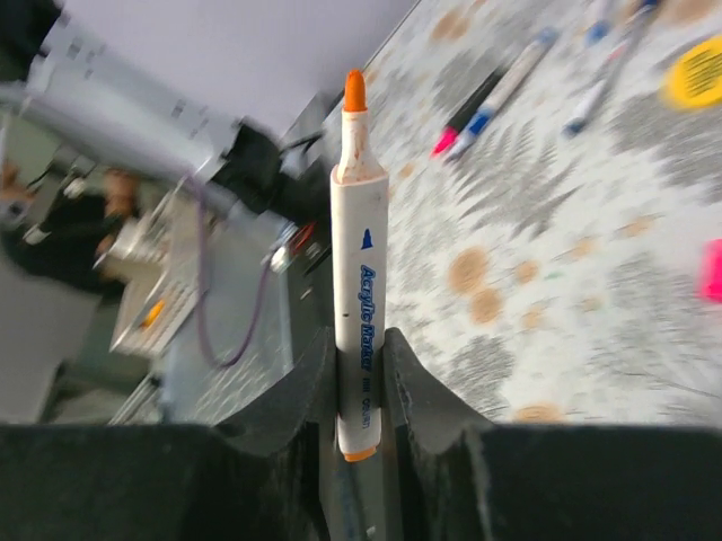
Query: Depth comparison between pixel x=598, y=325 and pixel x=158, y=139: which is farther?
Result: Pixel x=158, y=139
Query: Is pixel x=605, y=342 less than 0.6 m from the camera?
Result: Yes
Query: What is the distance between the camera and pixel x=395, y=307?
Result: 0.45 m
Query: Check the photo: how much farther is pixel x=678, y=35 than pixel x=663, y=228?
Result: 0.05 m
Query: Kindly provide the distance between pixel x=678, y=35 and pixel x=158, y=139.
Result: 0.48 m
